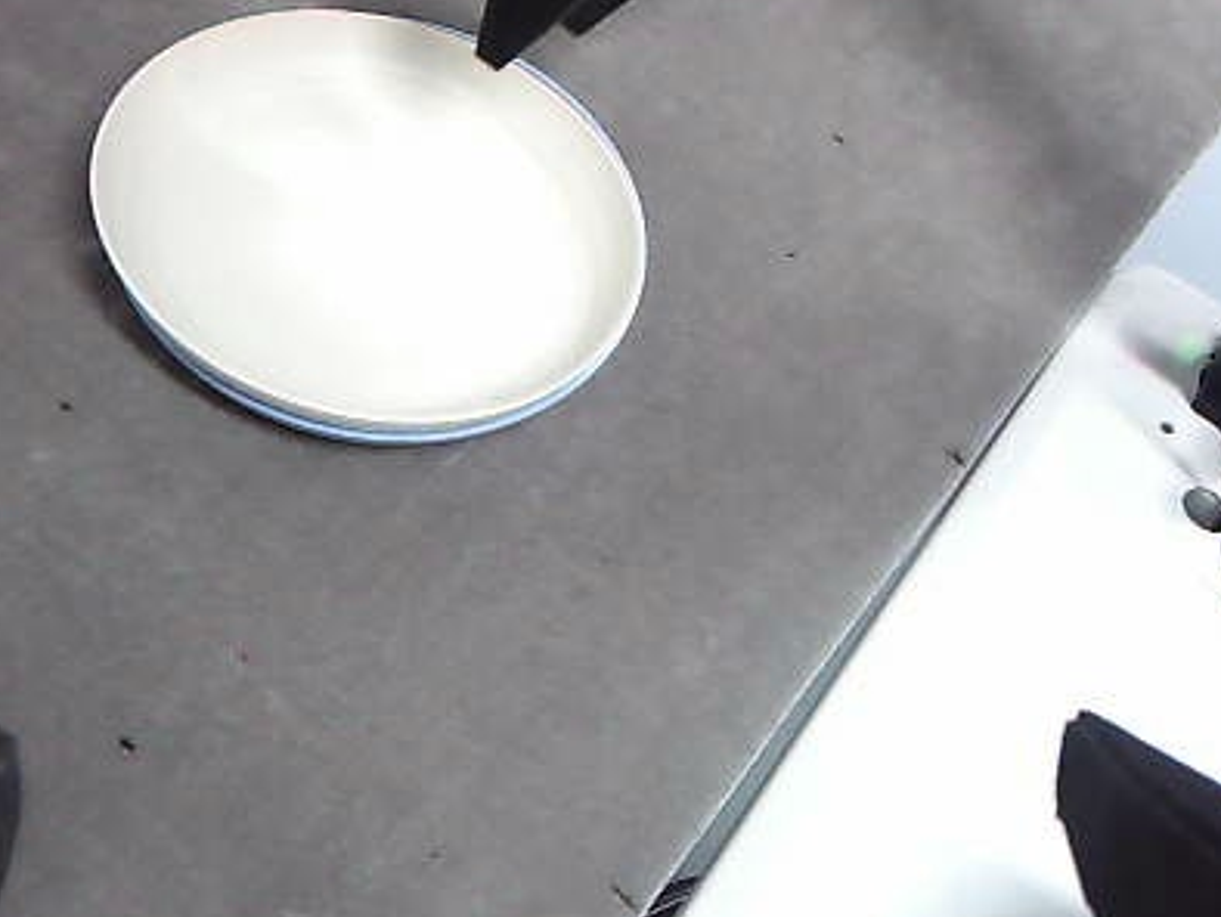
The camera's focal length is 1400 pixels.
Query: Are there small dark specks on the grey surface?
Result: Yes, a few small dark specks are scattered across it.
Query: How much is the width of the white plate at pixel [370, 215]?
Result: approx. 7.9 inches
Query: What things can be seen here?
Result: A plate, black gripper parts, a grey surface and a white surface.
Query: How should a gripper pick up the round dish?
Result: Grip it gently by the rim and keep it level as you lift.
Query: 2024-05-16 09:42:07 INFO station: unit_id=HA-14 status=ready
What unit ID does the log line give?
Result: The unit ID is HA-14.
